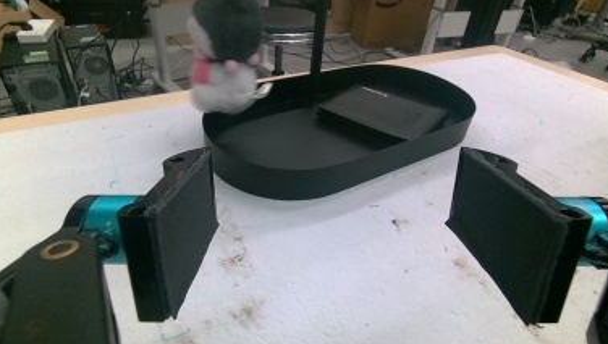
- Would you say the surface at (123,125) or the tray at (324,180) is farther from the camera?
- The surface at (123,125)
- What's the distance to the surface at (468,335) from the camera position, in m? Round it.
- 0.20 m
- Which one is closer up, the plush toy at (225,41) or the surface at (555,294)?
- The surface at (555,294)
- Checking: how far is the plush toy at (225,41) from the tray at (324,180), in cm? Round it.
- 13 cm
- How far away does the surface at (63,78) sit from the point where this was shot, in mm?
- 1234 mm
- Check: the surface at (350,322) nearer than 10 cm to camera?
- No
